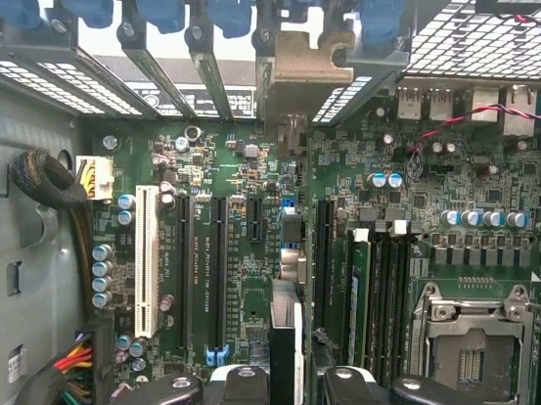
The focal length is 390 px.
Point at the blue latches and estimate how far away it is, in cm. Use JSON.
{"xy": [222, 3], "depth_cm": 10.2}
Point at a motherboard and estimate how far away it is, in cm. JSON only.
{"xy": [222, 169], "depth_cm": 22.6}
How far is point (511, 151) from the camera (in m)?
0.225
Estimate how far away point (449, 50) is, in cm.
15.9
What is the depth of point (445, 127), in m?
0.223
